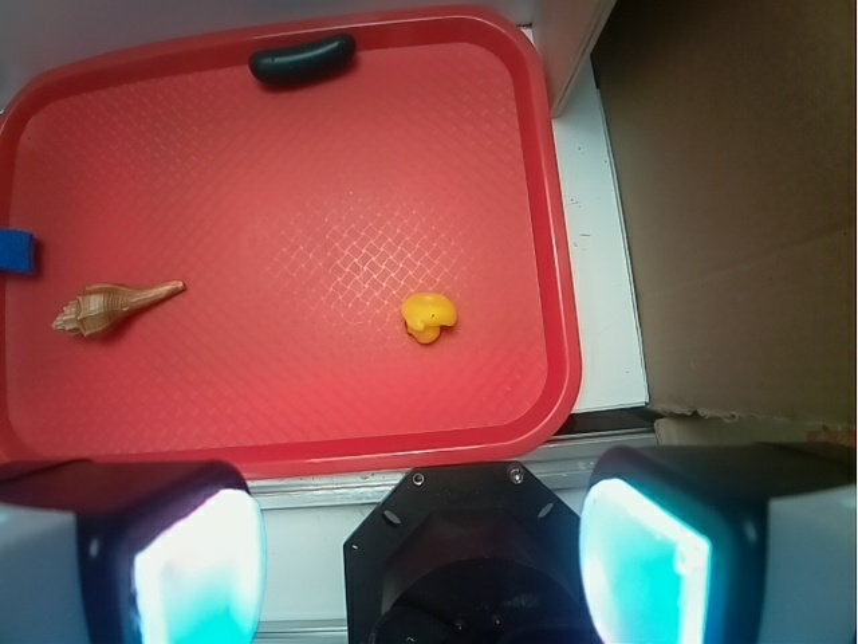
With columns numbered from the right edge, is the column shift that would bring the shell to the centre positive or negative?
negative
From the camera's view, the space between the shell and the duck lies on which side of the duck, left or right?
left
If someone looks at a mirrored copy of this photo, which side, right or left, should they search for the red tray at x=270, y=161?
right
